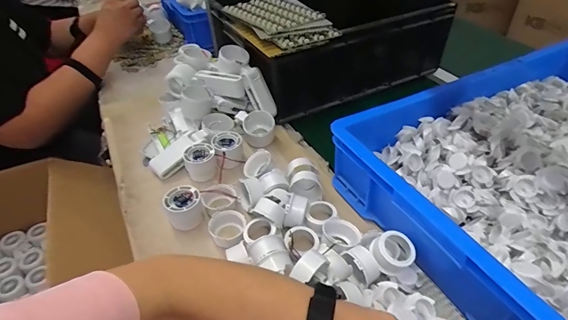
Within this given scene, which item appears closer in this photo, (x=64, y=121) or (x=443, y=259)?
(x=443, y=259)

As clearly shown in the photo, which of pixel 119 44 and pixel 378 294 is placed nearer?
pixel 378 294

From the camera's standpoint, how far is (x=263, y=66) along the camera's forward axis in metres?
0.70

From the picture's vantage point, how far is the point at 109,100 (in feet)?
2.73

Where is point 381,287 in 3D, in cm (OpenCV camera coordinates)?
(11.5, 15.1, 42.5)

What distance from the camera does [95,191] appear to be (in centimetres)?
90.8

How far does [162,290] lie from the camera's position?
28.1 centimetres

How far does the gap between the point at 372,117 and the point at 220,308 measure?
38.3 cm

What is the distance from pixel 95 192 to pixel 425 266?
79.5cm

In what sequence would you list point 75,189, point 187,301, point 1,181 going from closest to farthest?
point 187,301 → point 1,181 → point 75,189

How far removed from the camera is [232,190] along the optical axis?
0.57 metres

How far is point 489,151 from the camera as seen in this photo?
0.55 meters

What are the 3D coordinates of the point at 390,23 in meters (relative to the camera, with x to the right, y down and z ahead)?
(0.214, -0.275, 0.723)

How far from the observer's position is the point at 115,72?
937 mm

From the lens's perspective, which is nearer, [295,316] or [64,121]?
[295,316]

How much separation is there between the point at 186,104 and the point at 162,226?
24.5cm

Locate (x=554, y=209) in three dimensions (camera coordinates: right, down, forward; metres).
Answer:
(0.362, 0.066, 0.480)

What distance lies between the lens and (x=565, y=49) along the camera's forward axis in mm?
719

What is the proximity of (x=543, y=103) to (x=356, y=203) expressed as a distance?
0.40 metres

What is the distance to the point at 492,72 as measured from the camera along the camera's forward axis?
0.65 meters

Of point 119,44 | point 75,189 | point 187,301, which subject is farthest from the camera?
point 119,44

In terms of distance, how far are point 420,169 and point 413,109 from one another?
10.4 cm

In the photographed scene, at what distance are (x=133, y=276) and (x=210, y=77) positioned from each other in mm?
502
